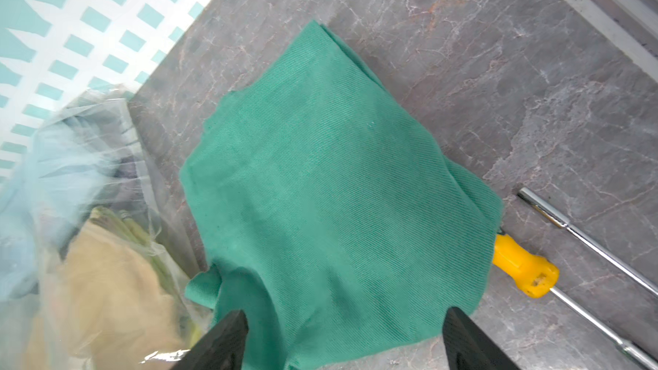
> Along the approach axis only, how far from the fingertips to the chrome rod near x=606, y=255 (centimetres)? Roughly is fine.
Approx. 6 cm.
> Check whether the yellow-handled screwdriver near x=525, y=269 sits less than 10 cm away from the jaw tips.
Nope.
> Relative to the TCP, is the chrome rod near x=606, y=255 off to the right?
Yep.
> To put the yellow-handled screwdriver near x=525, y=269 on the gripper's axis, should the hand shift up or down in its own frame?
Down.
